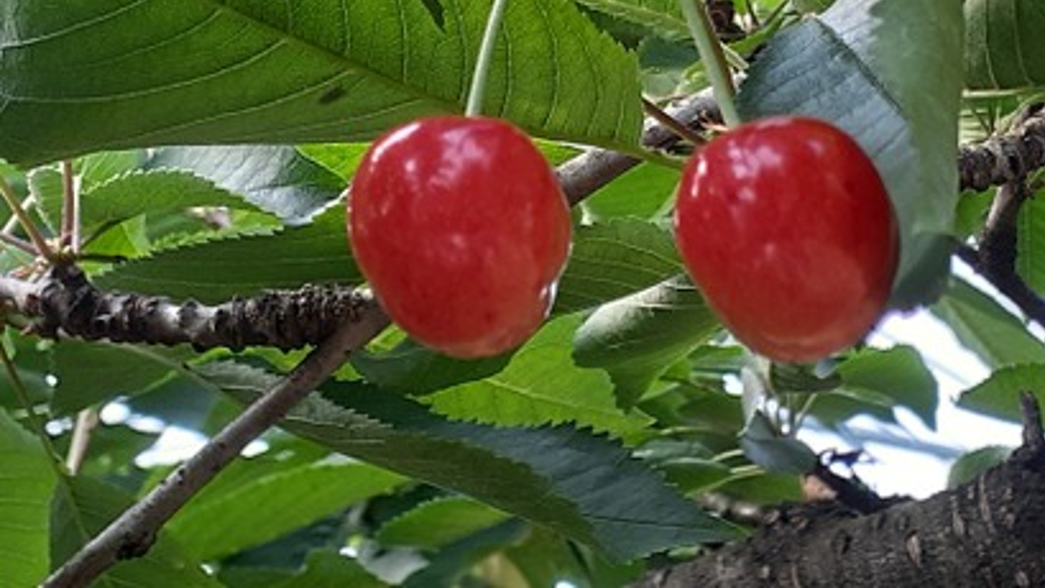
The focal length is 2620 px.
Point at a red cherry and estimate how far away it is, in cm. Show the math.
Pixel: (461, 233)
Endpoints: (420, 121), (502, 351)
Apparent span = √((502 - 420)² + (351 - 121)²) = 244 px
Physical span ≈ 2.4 cm
Distance from the camera = focal length × physical span / apparent span = 2620 × 2.4 / 244 = 25.8 cm
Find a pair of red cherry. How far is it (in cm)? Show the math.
Pixel: (729, 226)
Endpoints: (351, 226), (898, 241)
Apparent span = √((898 - 351)² + (241 - 226)²) = 547 px
Physical span ≈ 5.4 cm
Distance from the camera = focal length × physical span / apparent span = 2620 × 5.4 / 547 = 25.9 cm
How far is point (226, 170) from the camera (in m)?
0.44
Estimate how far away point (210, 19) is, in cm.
34.7
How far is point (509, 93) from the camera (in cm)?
33.9
